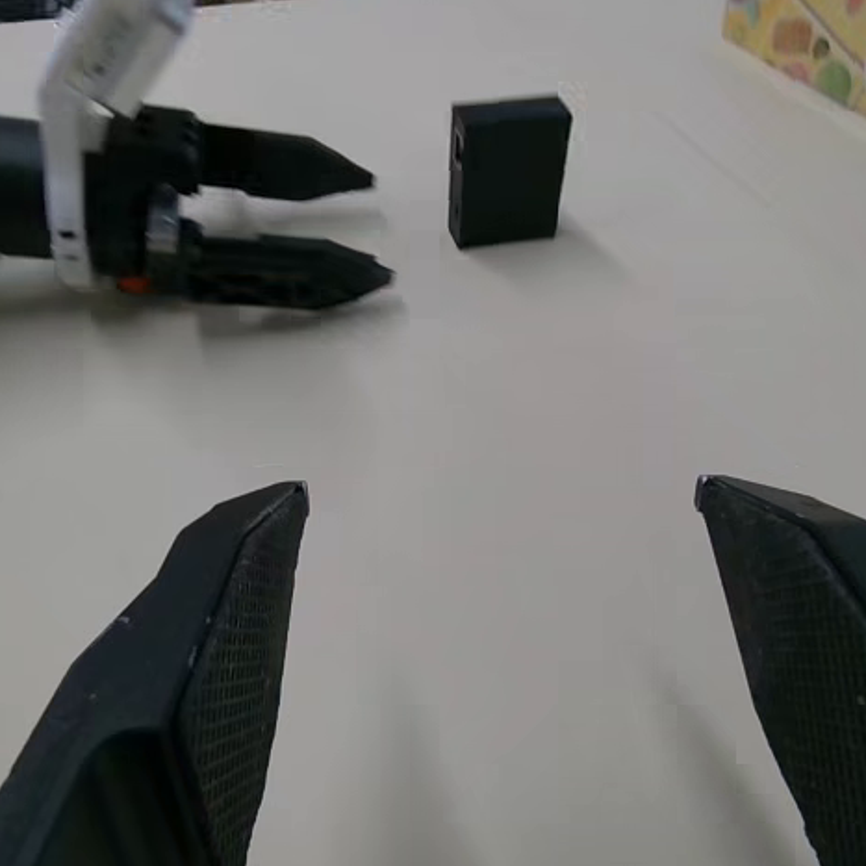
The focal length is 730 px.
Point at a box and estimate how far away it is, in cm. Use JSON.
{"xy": [509, 169], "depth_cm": 28.8}
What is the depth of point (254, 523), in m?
0.082
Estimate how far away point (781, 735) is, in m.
0.079
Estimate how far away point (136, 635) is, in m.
0.065
